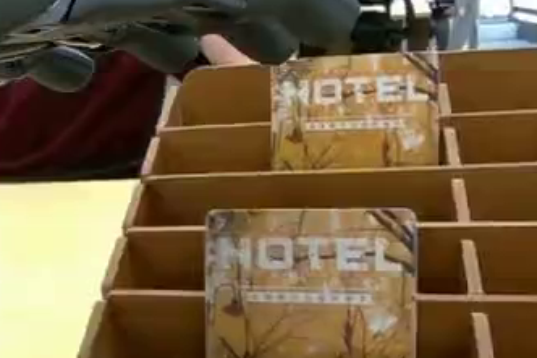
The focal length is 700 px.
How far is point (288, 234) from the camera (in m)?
0.181
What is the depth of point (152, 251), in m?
0.213
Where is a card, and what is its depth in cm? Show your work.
Position in the image: (309, 277)
Opposite edges: (206, 291), (414, 291)
Apparent size = 414 - 206 = 208 px
Real size ≈ 5.3 cm
Distance = focal length · real size / apparent size = 700 · 5.3 / 208 = 17.8 cm
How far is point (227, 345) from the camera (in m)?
0.187
